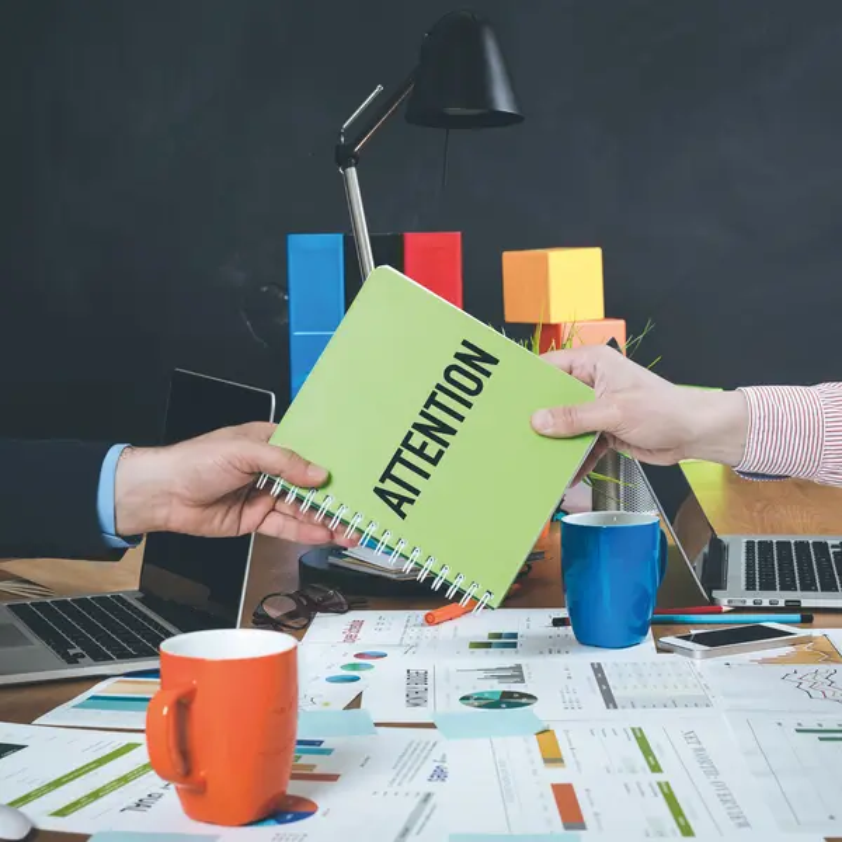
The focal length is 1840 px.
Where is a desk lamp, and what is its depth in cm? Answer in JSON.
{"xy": [434, 101], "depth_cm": 198.6}
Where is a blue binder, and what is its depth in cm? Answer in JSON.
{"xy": [313, 298], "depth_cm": 211.3}
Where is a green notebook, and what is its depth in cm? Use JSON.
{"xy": [432, 438], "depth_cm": 131.3}
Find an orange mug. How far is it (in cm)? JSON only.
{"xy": [226, 722], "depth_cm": 110.8}
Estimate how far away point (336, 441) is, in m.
1.323
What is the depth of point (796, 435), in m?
1.494
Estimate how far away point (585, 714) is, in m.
1.286
